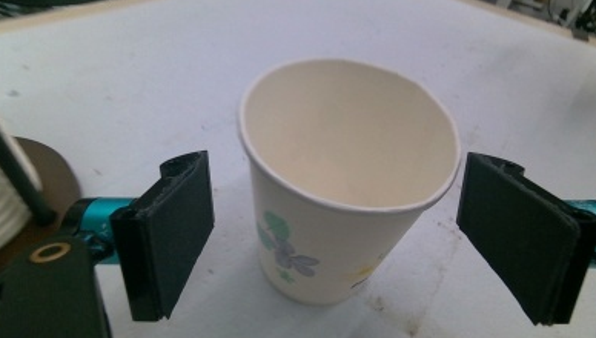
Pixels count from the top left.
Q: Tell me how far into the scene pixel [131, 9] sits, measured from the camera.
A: Around 32.8 cm
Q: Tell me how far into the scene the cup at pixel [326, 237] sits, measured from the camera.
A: Around 9.1 cm
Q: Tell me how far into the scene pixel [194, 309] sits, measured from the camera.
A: Around 13.7 cm
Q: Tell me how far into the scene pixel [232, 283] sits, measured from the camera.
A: Around 14.6 cm
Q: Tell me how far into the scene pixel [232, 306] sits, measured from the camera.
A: Around 13.9 cm
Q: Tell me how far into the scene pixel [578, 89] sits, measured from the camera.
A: Around 31.6 cm
